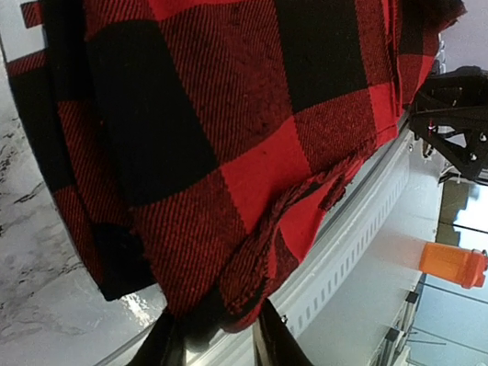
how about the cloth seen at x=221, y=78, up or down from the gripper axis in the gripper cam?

up

